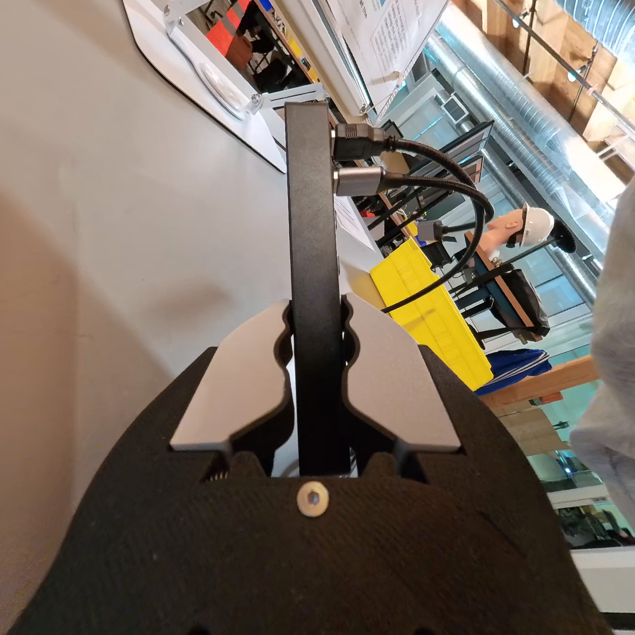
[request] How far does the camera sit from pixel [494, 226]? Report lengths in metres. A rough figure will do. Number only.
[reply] 1.6
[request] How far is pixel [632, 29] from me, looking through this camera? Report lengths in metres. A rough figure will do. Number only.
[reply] 1.8
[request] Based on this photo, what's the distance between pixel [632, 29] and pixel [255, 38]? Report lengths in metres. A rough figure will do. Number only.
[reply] 3.9
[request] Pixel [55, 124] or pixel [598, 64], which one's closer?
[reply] pixel [55, 124]
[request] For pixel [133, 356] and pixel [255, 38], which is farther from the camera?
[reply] pixel [255, 38]
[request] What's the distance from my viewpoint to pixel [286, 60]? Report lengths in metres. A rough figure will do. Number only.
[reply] 3.8
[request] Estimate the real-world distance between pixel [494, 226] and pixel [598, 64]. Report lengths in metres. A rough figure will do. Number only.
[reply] 3.7
